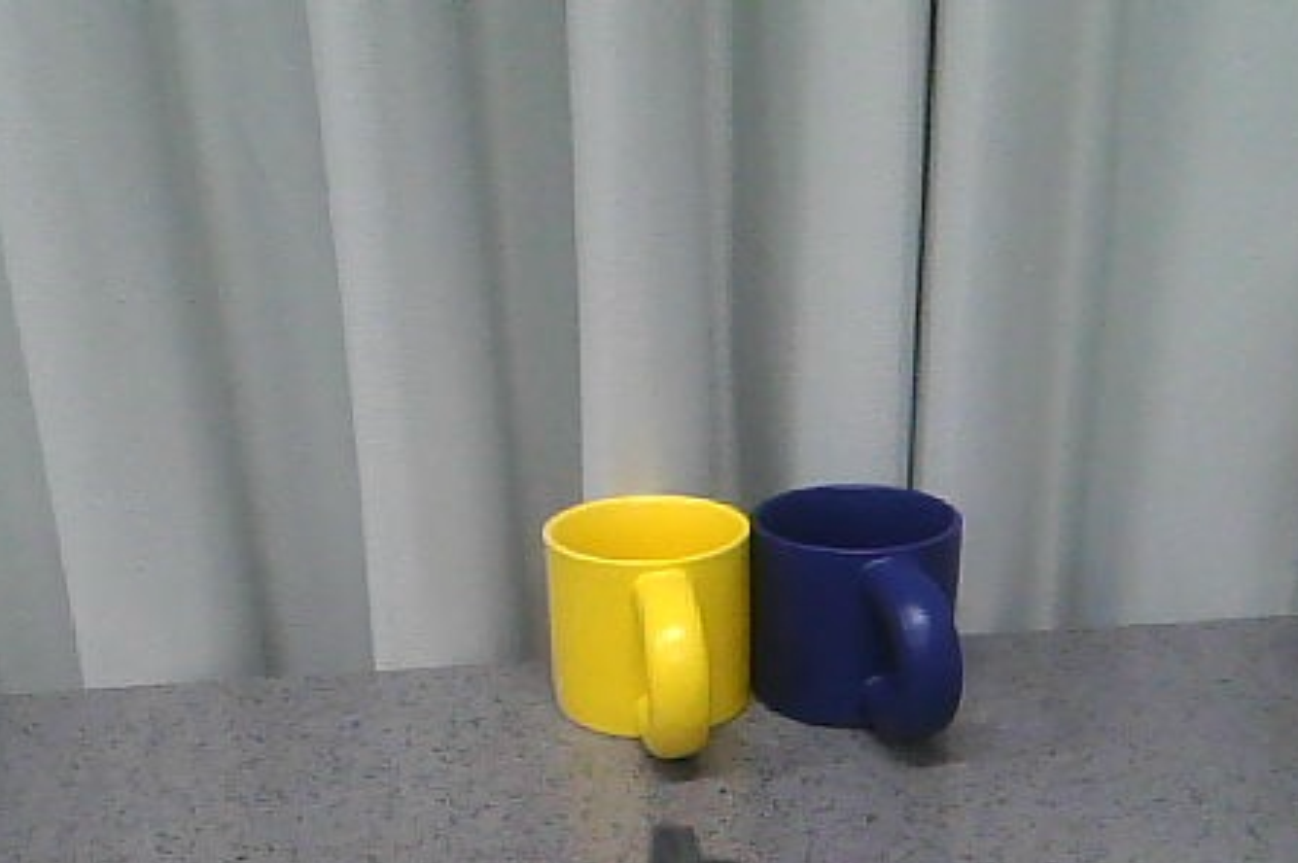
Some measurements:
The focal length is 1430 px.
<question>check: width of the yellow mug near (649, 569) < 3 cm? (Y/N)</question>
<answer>N</answer>
